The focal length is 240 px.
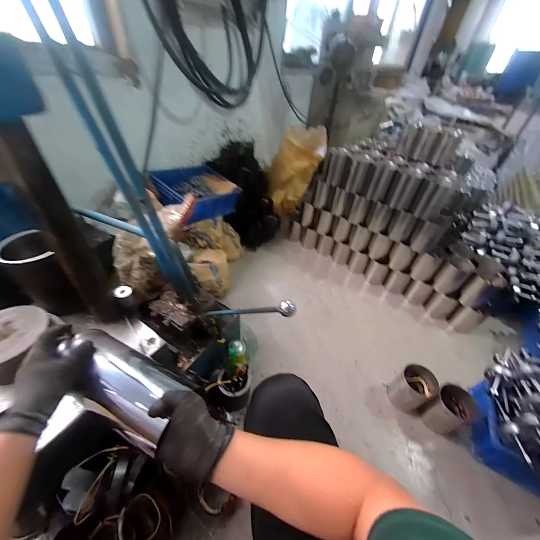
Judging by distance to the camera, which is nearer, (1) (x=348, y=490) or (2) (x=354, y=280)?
(1) (x=348, y=490)

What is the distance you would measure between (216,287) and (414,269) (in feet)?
3.416

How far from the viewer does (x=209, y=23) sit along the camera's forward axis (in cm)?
106.8

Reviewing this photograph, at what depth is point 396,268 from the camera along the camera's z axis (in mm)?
1341

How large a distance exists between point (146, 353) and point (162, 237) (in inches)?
11.19

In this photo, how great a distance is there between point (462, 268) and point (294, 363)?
3.048 ft

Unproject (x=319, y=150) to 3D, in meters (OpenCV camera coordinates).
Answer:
(0.339, -0.829, 1.667)

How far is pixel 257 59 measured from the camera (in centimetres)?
140.8

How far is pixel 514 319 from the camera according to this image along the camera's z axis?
129.7 cm

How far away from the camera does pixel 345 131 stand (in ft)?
6.646

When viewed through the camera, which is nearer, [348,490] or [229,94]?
[348,490]

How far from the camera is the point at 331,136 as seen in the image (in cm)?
183.9

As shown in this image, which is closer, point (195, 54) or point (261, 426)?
point (261, 426)

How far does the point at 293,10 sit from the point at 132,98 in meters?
1.676

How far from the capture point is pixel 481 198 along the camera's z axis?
59.78 inches

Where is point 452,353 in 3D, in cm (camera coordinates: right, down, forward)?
(92.4, 42.0, 121.9)

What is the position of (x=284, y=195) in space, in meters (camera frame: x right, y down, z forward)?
(0.116, -0.586, 1.892)

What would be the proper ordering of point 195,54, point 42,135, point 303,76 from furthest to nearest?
point 303,76
point 195,54
point 42,135

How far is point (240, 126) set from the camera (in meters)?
1.595

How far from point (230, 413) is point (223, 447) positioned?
0.575 meters

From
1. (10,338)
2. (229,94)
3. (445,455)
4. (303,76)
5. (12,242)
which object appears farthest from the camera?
(303,76)

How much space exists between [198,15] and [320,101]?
1.416 m

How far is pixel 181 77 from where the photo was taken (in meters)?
1.091
